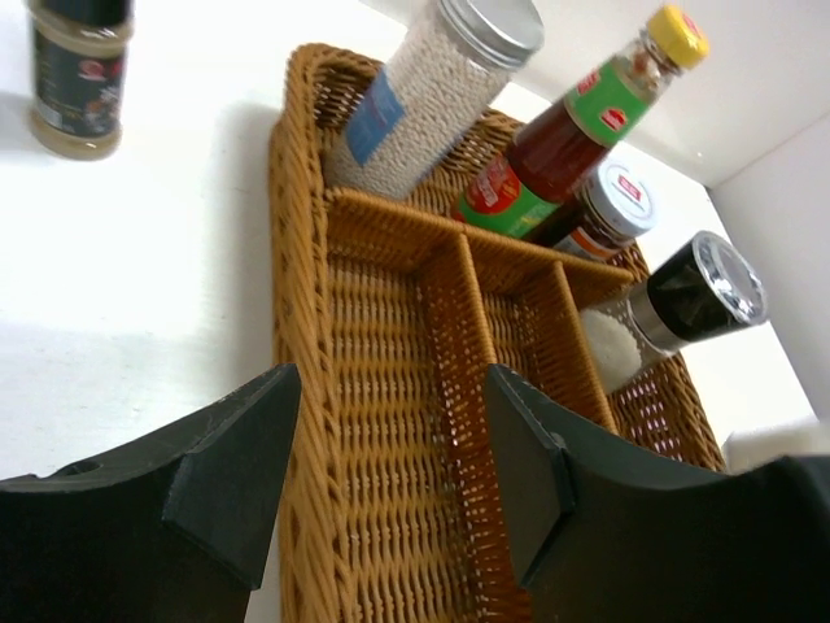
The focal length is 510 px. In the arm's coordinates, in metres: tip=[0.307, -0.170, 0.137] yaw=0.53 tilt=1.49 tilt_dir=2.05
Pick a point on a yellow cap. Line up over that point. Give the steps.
Yellow cap: at (672, 29)
Spot straight below the gripper: (304, 441)
Error right in the image: about 0.106 m
Error up in the image: about 0.180 m
Image right, in the arm's axes = (cos(yaw), sin(yaw)) = (cos(0.53), sin(0.53)) = (0.863, 0.506)
Image up, in the arm's axes = (-sin(yaw), cos(yaw)) = (-0.506, 0.863)
Move = error right * image right + error up * image up = 0.106 * (0.863, 0.506) + 0.180 * (-0.506, 0.863) = (0.000, 0.209) m
Target = tip + move = (0.307, -0.170) + (0.000, 0.209) = (0.307, 0.039) m
Length of the move = sqrt(0.000^2 + 0.209^2) = 0.209 m
Lined up before the move (within 0.02 m)? 0.209 >= 0.02, so no
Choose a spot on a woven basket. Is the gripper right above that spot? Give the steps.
Woven basket: at (398, 299)
Spot straight below the gripper: (304, 441)
Error right in the image: about 0.068 m
Error up in the image: about 0.122 m
Image right, in the arm's axes = (cos(yaw), sin(yaw)) = (cos(0.53), sin(0.53)) = (0.863, 0.506)
Image up, in the arm's axes = (-sin(yaw), cos(yaw)) = (-0.506, 0.863)
Move = error right * image right + error up * image up = 0.068 * (0.863, 0.506) + 0.122 * (-0.506, 0.863) = (-0.003, 0.140) m
Target = tip + move = (0.307, -0.170) + (-0.003, 0.140) = (0.304, -0.030) m
Length of the move = sqrt((-0.003)^2 + 0.140^2) = 0.140 m
Lined up (within 0.02 m)? 0.140 >= 0.02, so no
